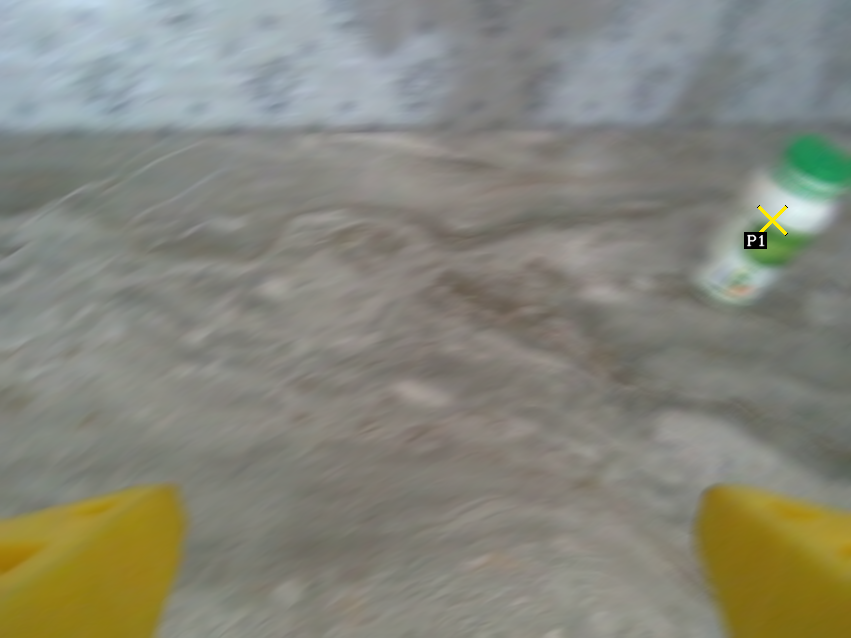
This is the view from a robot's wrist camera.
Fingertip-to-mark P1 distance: thirty-one centimetres.
